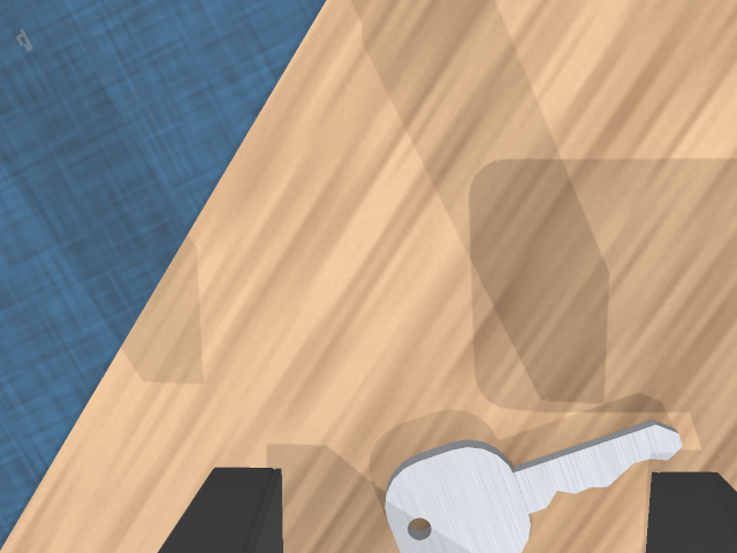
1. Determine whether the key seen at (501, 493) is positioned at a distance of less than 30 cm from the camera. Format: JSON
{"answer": true}
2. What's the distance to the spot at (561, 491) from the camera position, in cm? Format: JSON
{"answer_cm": 13.7}
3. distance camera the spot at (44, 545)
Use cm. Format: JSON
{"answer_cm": 14.8}
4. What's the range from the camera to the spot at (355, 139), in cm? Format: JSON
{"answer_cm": 13.2}
